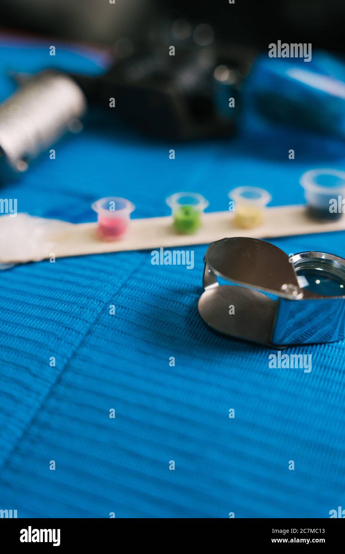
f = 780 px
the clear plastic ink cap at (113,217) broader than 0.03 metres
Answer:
No
